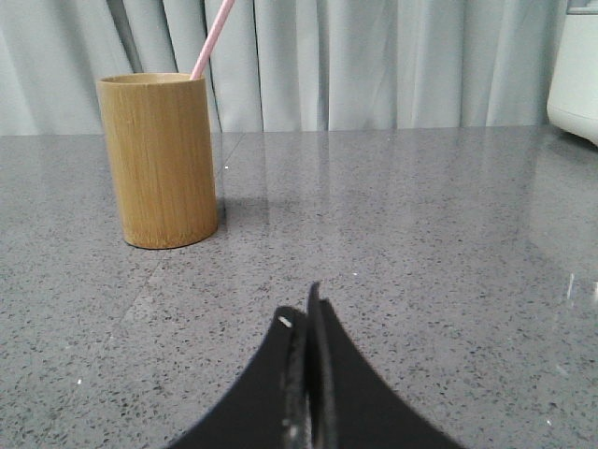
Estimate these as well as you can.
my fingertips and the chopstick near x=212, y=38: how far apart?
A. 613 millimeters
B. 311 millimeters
B
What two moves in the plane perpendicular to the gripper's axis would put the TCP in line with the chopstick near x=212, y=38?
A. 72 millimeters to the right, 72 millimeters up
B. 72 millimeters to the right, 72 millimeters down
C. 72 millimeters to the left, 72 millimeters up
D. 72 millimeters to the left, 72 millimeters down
C
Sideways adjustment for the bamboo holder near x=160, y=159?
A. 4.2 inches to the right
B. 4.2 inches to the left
B
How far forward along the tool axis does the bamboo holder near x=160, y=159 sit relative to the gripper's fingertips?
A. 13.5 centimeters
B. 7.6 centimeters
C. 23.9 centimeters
C
